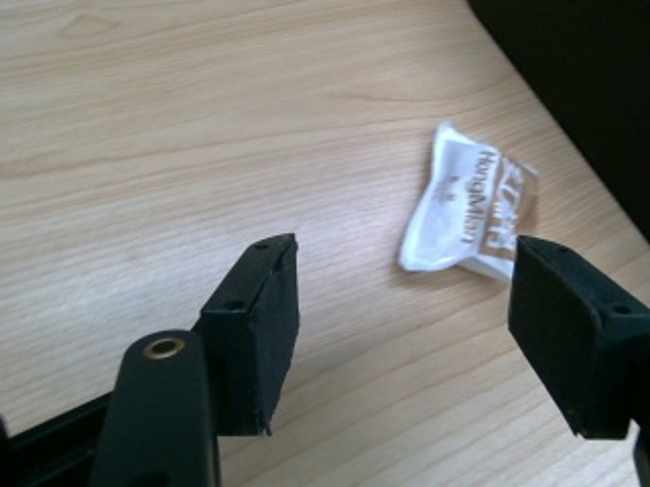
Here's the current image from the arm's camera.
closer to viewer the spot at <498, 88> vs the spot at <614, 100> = The spot at <614, 100>
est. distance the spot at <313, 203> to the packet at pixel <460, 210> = 5.2 centimeters
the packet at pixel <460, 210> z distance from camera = 15.1 centimeters
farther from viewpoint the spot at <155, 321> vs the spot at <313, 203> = The spot at <313, 203>
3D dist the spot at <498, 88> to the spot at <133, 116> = 15.2 centimeters
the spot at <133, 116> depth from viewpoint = 16.3 centimeters
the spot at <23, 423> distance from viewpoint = 12.1 centimeters
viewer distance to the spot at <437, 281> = 15.0 centimeters
